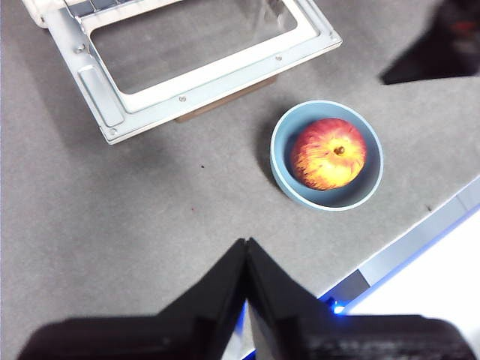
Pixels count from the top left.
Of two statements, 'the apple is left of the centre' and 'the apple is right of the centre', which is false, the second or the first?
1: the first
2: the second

1

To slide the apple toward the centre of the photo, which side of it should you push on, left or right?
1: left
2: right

2

